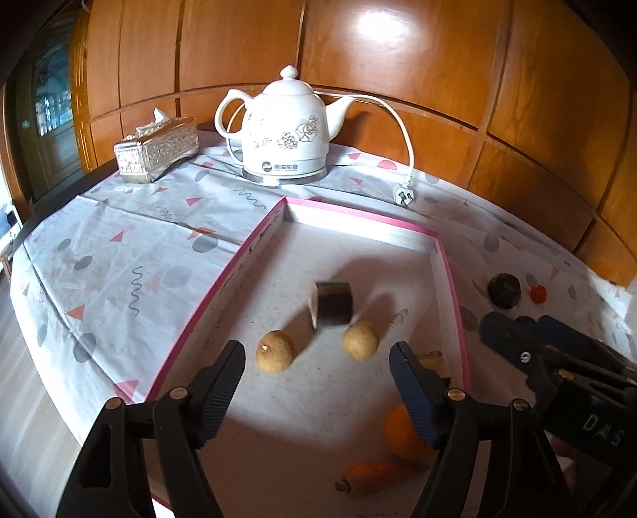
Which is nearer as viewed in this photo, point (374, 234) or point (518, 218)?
point (374, 234)

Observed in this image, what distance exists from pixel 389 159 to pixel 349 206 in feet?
0.612

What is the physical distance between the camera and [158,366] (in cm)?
14.4

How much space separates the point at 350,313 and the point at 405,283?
0.090 metres

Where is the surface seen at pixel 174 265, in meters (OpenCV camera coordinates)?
(-0.145, -0.012, 0.220)

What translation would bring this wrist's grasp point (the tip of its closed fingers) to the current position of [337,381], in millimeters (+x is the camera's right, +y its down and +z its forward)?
(14, 35, 23)

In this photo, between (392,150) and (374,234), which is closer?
(374,234)

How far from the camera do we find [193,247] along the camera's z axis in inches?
9.52

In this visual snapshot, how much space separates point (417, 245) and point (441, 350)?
131 millimetres

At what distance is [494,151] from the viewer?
34.0 centimetres

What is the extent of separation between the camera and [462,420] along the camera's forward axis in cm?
5.5

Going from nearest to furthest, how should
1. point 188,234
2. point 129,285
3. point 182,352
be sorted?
point 182,352, point 129,285, point 188,234

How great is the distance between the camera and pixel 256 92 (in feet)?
1.398

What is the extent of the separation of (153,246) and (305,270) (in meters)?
0.182

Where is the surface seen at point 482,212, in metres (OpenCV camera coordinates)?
(0.328, -0.129, 0.390)

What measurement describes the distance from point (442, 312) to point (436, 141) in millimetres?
368

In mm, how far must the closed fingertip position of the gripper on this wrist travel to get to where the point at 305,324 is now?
55

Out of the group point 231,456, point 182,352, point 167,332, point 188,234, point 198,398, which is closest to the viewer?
point 198,398

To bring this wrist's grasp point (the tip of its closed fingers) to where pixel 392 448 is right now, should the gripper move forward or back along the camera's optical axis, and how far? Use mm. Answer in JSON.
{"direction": "back", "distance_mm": 23}

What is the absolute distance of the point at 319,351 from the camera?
0.169m

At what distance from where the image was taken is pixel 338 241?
263mm

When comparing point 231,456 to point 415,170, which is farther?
point 415,170

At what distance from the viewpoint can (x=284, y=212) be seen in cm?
27.7

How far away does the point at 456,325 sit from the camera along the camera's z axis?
0.165 metres

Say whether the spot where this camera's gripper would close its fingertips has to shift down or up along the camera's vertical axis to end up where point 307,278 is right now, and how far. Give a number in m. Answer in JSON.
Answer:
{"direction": "up", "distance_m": 0.034}

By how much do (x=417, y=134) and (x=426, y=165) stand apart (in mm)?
66

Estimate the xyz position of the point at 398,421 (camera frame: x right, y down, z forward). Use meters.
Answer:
(0.044, 0.078, 0.111)
